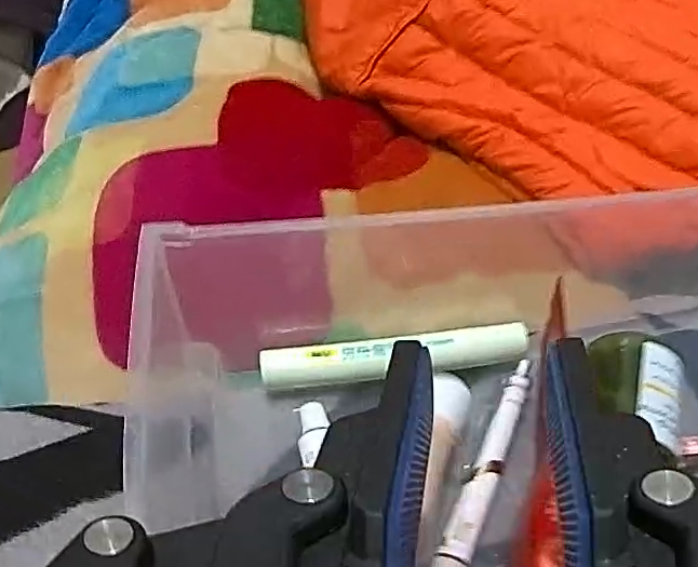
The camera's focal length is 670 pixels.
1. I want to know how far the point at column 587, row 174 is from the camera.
The point at column 587, row 174 has a depth from the camera of 16.5 in.
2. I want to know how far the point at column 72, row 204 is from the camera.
The point at column 72, row 204 has a depth from the camera of 17.2 in.
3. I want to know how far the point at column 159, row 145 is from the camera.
The point at column 159, row 145 has a depth from the camera of 18.0 in.
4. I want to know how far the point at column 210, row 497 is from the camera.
The point at column 210, row 497 has a depth from the camera of 8.8 in.
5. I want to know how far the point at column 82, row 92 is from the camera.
The point at column 82, row 92 has a depth from the camera of 22.8 in.
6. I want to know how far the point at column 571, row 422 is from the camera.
The point at column 571, row 422 has a depth from the camera of 3.7 in.
